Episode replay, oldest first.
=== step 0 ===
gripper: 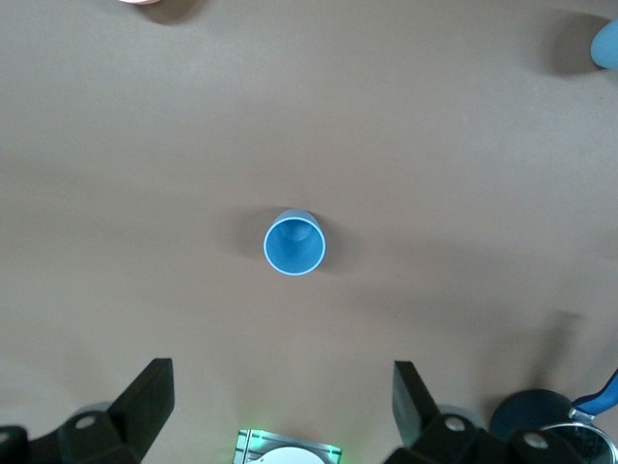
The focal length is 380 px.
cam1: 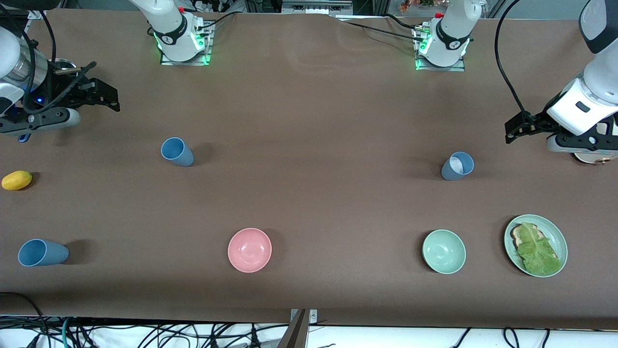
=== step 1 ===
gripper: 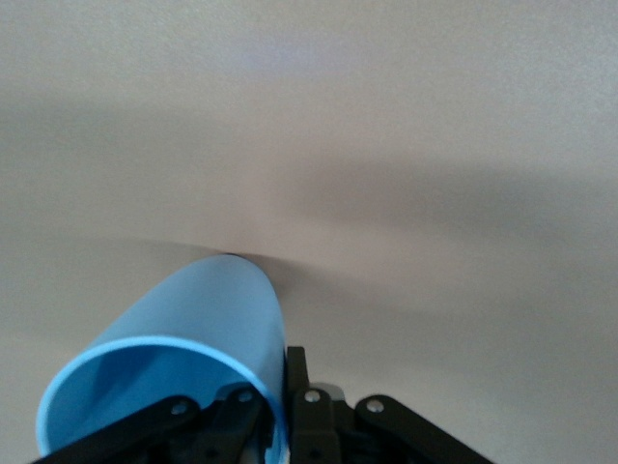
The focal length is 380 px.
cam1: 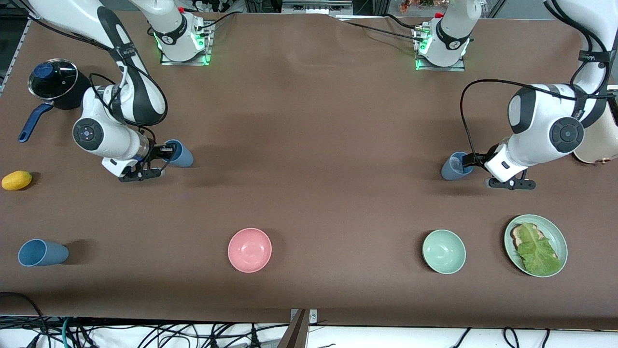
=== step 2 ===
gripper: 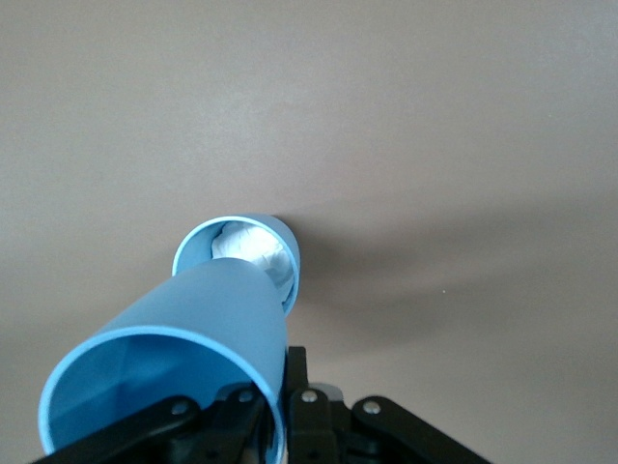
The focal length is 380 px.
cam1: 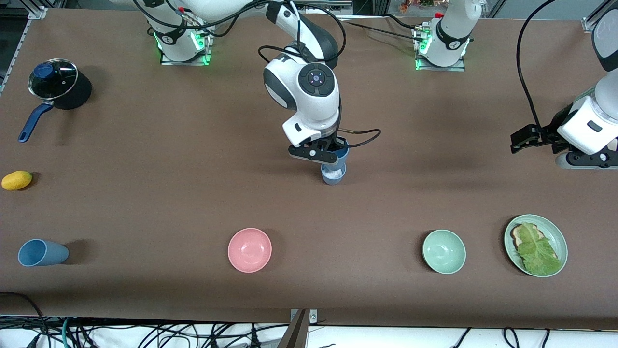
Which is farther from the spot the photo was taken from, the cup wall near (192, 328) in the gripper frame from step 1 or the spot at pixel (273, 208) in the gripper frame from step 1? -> the spot at pixel (273, 208) in the gripper frame from step 1
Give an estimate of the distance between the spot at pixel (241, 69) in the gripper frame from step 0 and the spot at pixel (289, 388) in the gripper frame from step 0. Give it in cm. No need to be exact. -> 53 cm
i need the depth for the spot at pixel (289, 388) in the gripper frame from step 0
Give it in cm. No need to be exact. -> 66 cm
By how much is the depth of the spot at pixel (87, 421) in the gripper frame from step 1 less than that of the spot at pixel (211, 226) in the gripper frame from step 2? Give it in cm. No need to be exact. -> 14 cm
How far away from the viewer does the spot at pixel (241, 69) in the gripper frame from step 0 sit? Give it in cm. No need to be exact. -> 52 cm
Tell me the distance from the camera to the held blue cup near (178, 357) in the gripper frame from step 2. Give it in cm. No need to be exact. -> 18 cm
